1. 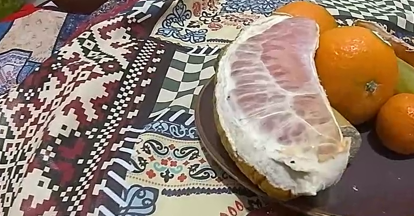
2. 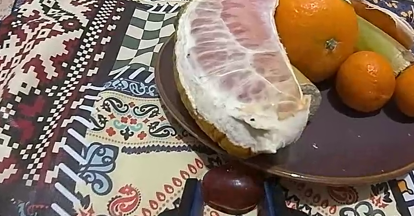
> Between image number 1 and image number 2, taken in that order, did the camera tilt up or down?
down
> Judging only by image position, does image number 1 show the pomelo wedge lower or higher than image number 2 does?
lower
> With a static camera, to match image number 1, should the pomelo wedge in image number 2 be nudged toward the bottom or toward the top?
toward the bottom
